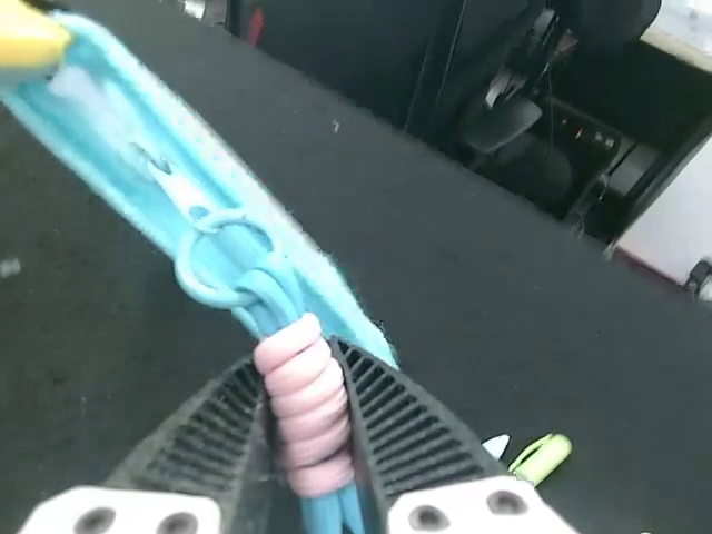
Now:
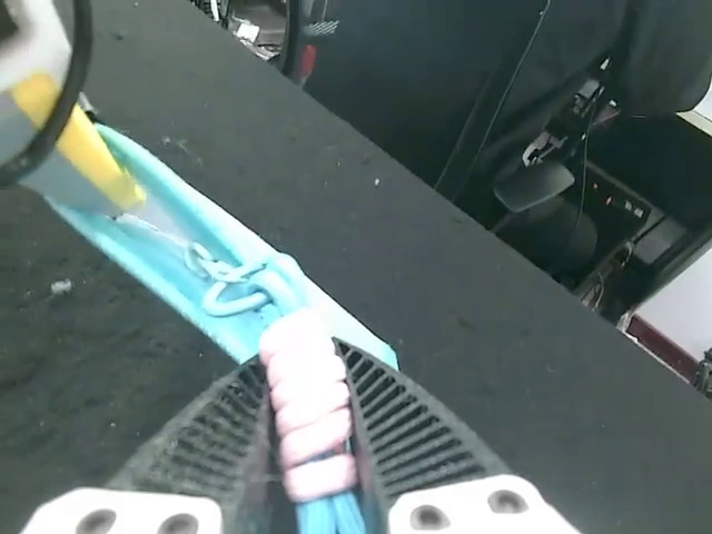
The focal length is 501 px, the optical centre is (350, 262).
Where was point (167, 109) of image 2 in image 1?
hidden
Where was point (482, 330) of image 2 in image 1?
[460, 259]
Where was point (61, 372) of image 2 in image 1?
[17, 345]
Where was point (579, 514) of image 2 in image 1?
[577, 423]
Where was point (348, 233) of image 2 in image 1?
[312, 178]
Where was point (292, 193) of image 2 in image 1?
[247, 144]
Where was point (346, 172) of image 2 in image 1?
[303, 119]
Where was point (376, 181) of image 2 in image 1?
[336, 126]
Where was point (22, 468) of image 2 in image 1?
out of view
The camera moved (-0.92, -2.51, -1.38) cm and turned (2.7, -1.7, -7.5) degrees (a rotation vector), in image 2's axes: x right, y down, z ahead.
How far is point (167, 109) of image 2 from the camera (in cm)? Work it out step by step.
In image 1: hidden, so can't triangulate
Estimated depth ≈ 42.3 cm
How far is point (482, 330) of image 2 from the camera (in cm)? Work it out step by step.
In image 1: (460, 259)
Lens distortion: small
With the camera's turn undone = (460, 259) rotated by (-2.7, 1.7, 7.5) degrees = (474, 298)
Disparity in y = 298 − 330 = -32 px
Pixels from centre = 298 − 262 = 36 px
Depth = (focal length × move down − pixels from centre × move ahead) ÷ disparity = (501 × (-2.51) − 36 × (-1.38)) ÷ (-32) = (-1257.51 − (-49.68)) ÷ (-32) = -1207.83 ÷ (-32) = 37.7 cm
